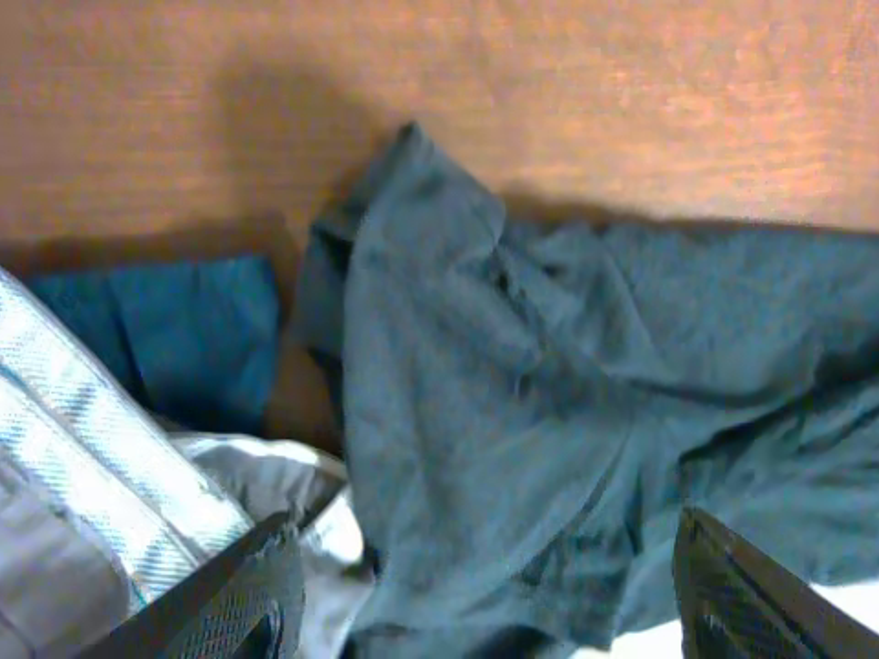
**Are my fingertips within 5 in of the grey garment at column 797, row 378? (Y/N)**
N

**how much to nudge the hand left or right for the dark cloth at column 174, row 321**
left 4.9 in

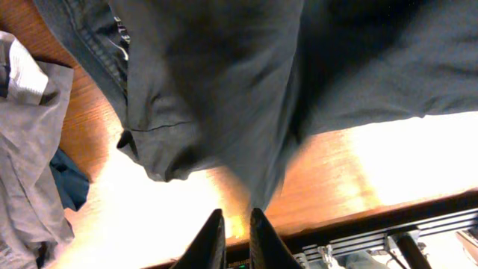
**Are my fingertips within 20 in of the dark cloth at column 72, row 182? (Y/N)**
Y

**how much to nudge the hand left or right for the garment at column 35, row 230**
left 7.3 in

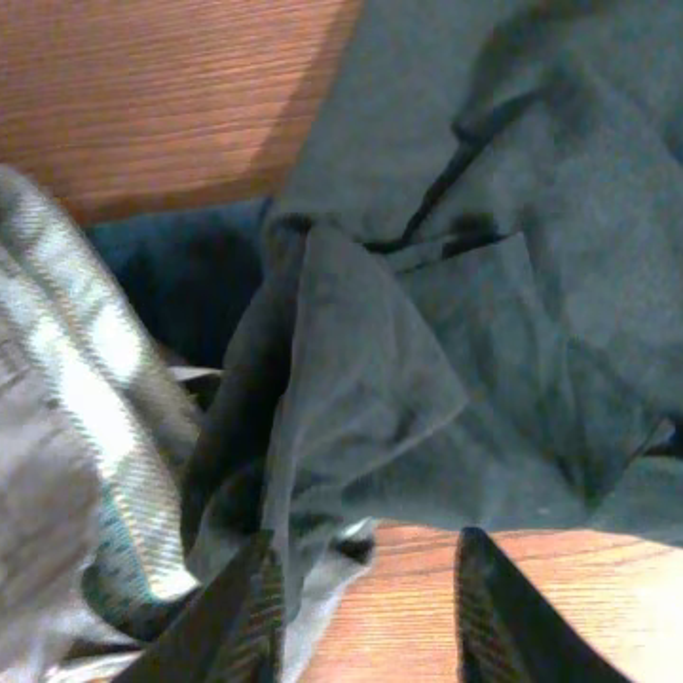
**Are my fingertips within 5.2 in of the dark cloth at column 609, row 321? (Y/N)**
N

